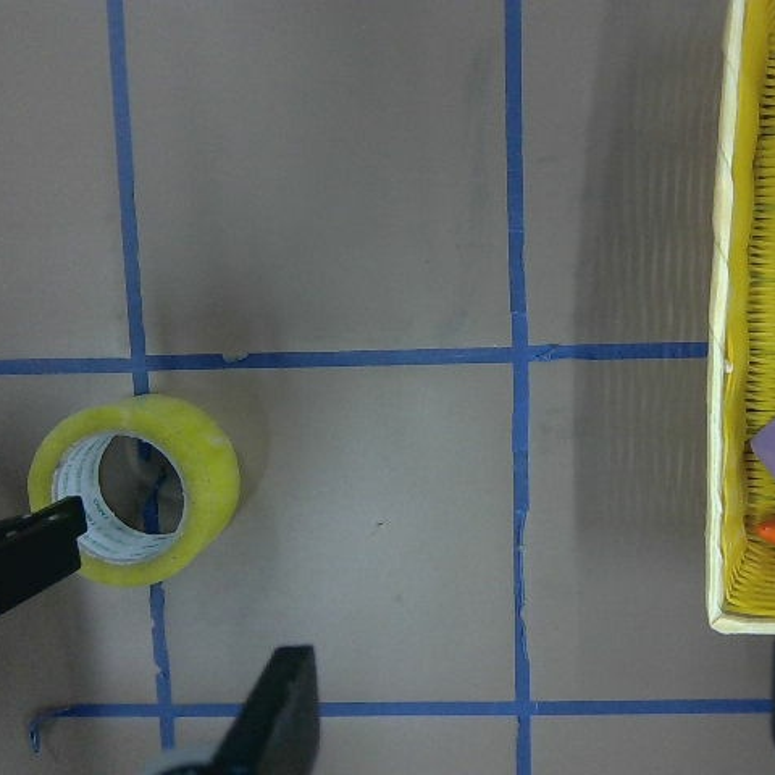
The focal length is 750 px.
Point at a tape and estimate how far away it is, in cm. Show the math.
Pixel: (123, 556)
Edges: (82, 410), (193, 557)
Span in the image = √((193 - 82)² + (557 - 410)²) = 184 px
Actual span ≈ 10.8 cm
Distance = focal length · actual span / span in the image = 750 · 10.8 / 184 = 44.0 cm
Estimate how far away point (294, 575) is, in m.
0.497
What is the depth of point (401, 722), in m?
0.507
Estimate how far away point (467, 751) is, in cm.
50.7
